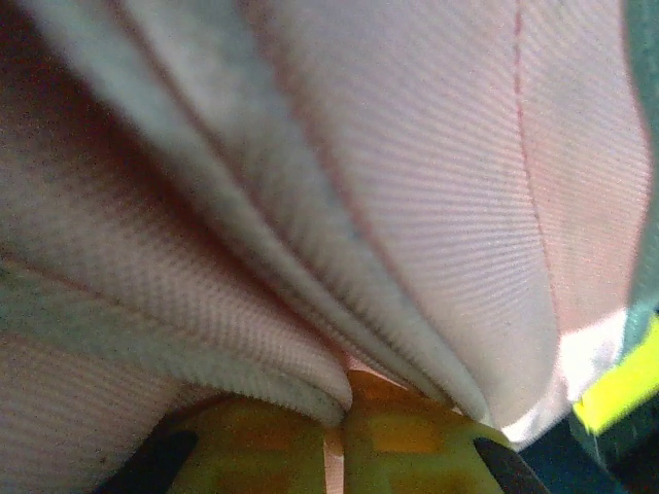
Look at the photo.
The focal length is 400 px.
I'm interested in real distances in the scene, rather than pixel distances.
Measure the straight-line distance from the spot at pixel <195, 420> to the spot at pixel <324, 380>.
about 2.3 centimeters
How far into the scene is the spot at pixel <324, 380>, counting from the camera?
about 7.3 centimeters
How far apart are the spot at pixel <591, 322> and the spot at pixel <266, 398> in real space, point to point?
about 12.7 centimeters
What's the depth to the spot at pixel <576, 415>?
about 16.2 centimeters
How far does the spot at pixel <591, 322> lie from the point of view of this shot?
about 14.1 centimeters
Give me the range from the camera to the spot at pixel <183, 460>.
about 5.7 centimeters
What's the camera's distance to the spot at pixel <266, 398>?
about 6.8 centimeters
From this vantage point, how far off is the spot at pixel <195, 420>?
about 6.7 centimeters
